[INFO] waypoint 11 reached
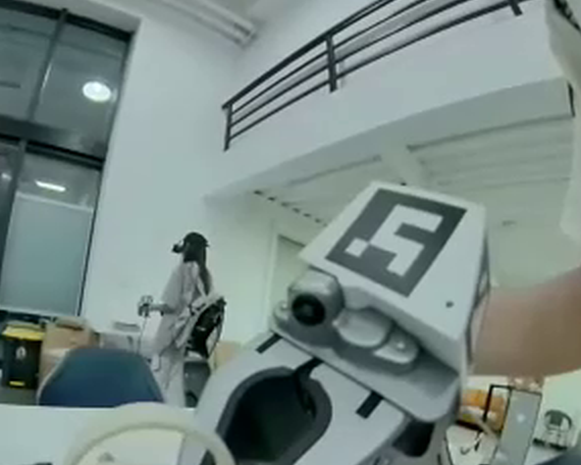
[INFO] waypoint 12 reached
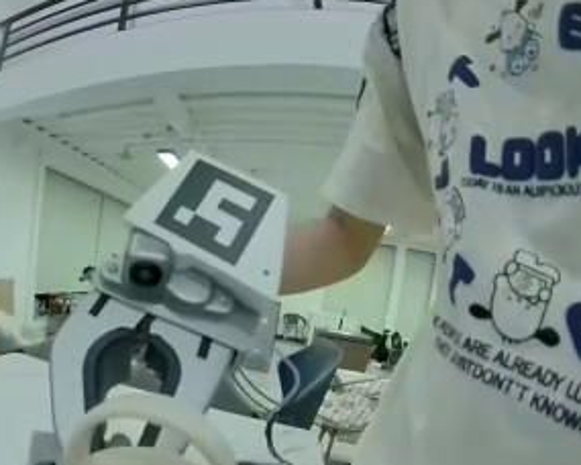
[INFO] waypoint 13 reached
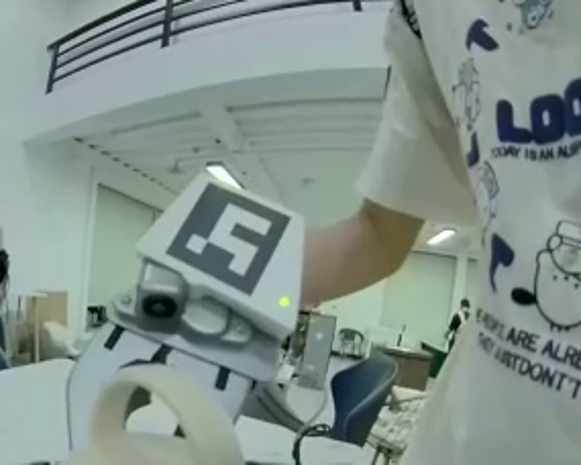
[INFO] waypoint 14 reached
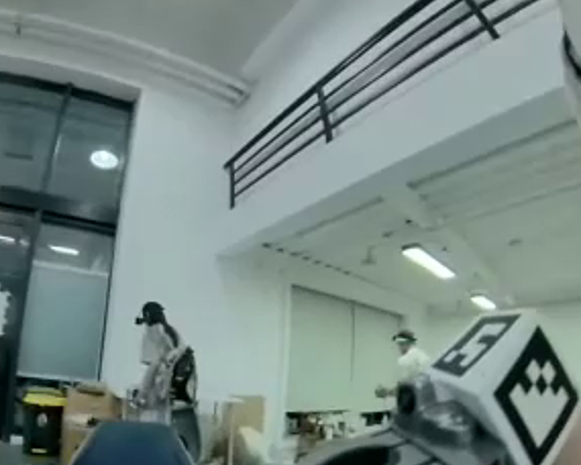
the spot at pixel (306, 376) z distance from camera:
4.04 metres
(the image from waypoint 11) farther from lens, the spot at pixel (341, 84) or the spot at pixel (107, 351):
The spot at pixel (341, 84)
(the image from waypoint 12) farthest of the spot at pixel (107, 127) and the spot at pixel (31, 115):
The spot at pixel (107, 127)
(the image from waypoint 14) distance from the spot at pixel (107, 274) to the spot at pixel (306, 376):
2.94 metres
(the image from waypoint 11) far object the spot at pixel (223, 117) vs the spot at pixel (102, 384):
The spot at pixel (223, 117)
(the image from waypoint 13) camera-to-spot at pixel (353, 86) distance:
2.18 metres
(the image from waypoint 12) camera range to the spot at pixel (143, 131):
3.31 metres
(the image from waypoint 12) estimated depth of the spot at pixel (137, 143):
3.59 metres
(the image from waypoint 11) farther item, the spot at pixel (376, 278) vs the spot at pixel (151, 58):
The spot at pixel (151, 58)
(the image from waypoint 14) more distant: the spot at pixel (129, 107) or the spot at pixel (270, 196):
The spot at pixel (129, 107)
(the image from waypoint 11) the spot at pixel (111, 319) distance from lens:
2.51 metres
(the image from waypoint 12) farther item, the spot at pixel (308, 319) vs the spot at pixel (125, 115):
The spot at pixel (308, 319)
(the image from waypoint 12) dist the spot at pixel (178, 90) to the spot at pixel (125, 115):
1.11 metres
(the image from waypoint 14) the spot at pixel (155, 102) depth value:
3.84 metres
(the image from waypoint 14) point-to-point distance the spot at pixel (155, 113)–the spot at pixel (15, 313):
3.03 metres
